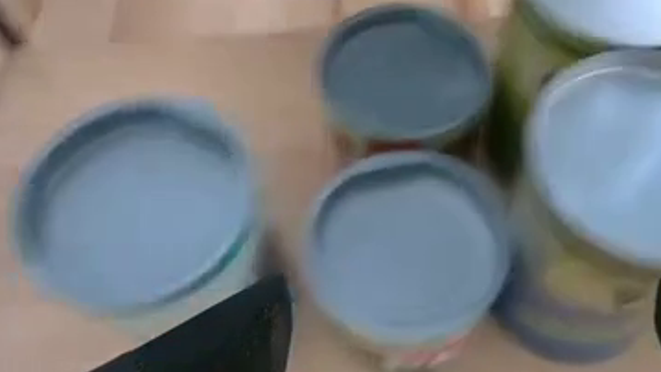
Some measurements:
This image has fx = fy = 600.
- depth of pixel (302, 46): 0.310m
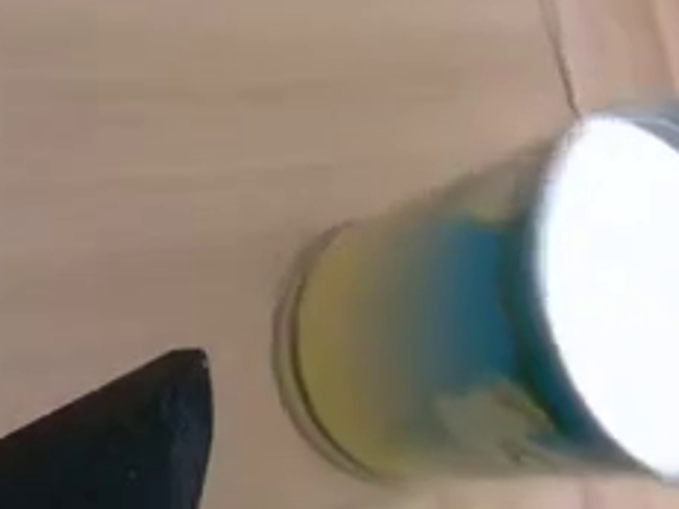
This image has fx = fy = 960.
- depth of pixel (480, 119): 0.275m
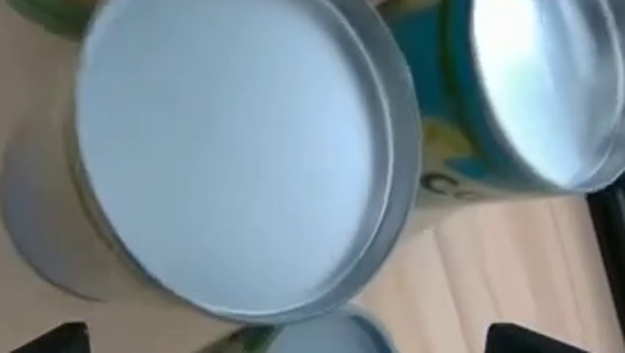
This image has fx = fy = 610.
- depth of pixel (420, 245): 0.314m
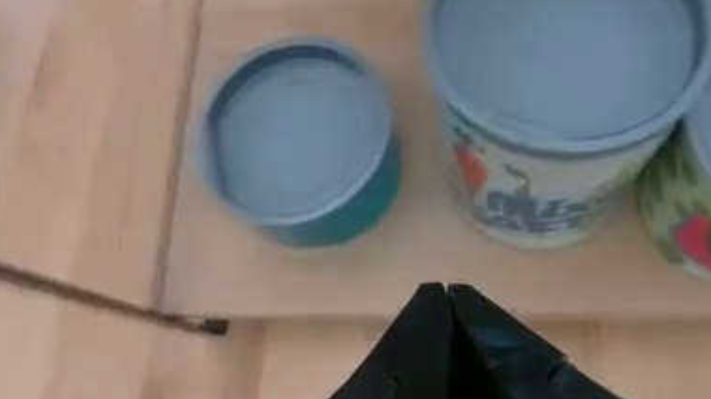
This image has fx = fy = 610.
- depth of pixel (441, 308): 0.092m
